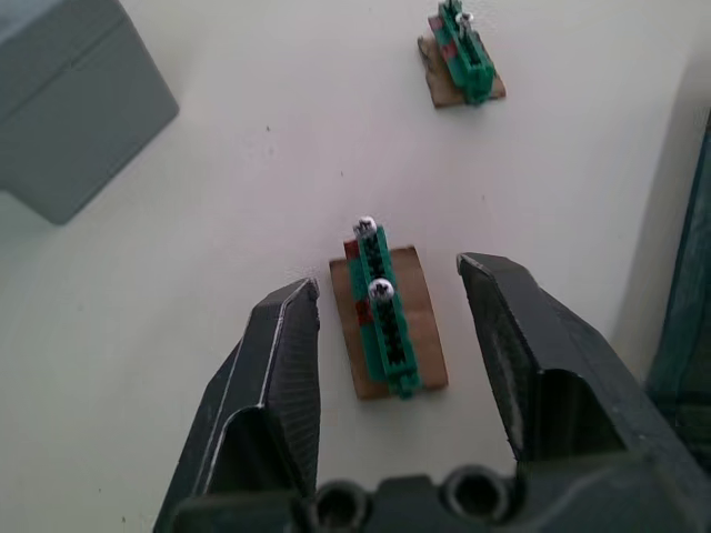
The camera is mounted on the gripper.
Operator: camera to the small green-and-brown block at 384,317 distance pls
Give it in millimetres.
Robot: 107
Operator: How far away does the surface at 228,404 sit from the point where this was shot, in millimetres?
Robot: 63
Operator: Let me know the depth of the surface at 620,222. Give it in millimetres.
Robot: 132
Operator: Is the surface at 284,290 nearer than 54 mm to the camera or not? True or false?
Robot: false
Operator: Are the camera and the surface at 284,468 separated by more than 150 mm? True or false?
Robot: false
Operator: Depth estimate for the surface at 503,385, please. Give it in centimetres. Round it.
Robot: 7
